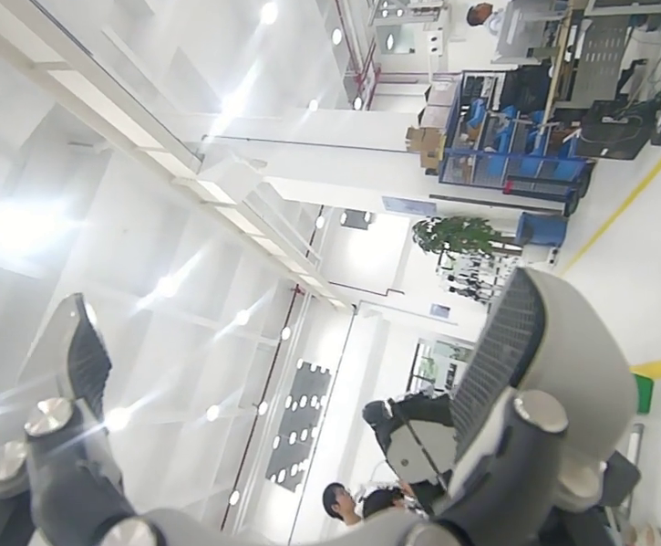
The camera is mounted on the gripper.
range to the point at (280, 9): 581 cm.
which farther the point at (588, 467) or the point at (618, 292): The point at (618, 292).
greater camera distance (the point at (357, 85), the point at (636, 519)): The point at (357, 85).
